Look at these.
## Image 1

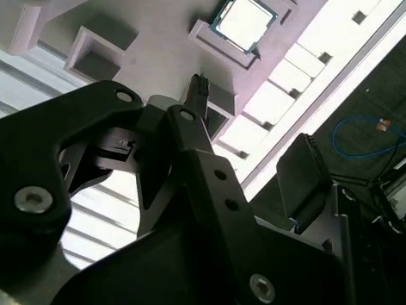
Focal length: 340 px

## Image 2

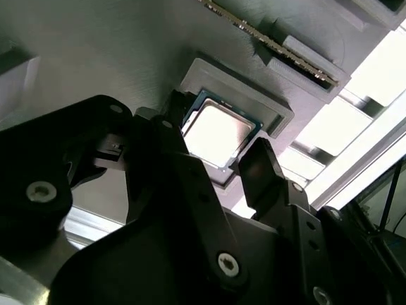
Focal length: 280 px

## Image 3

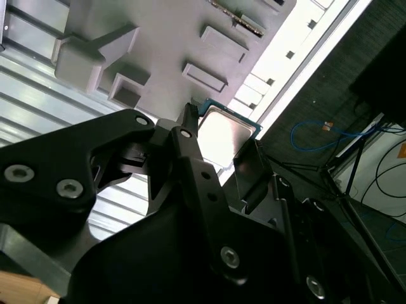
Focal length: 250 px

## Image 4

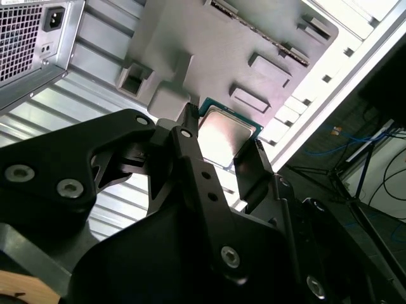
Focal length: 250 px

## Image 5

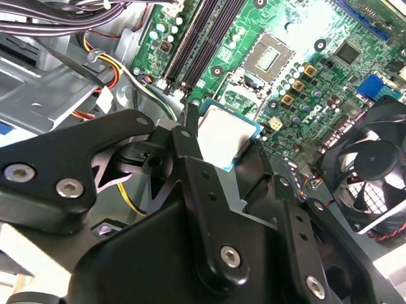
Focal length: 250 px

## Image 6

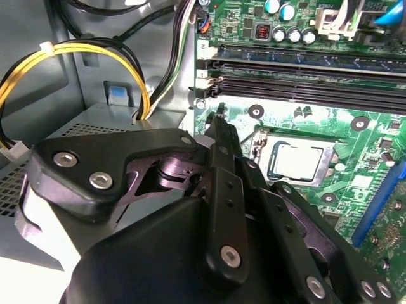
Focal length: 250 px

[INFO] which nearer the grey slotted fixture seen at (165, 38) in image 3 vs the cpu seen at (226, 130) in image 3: the cpu
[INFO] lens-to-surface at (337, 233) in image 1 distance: 97 mm
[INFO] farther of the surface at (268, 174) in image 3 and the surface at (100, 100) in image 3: the surface at (100, 100) in image 3
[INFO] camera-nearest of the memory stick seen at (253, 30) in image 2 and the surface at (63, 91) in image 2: the memory stick seen at (253, 30) in image 2
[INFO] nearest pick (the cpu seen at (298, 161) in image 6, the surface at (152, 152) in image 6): the surface at (152, 152) in image 6
